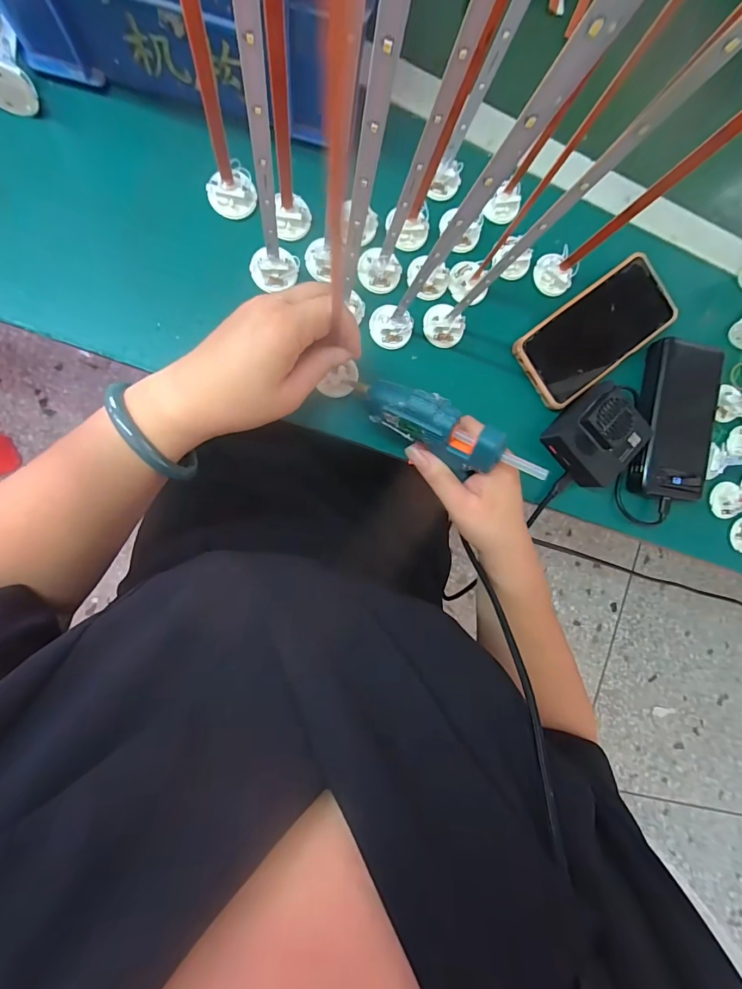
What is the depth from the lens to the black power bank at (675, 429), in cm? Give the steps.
Edge pixels: (687, 342), (662, 498)
Real size across the view ≈ 15.9 cm
Size in pixels = √((687 - 662)² + (498 - 342)²) = 158 px
Focal length ≈ 410 px
Depth = focal length × real size / size in pixels = 410 × 15.9 / 158 = 41.3 cm
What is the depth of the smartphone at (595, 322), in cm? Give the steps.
Edge pixels: (531, 382), (662, 283)
Real size across the view ≈ 16.2 cm
Size in pixels = √((662 - 531)² + (382 - 283)²) = 164 px
Depth = focal length × real size / size in pixels = 410 × 16.2 / 164 = 40.5 cm
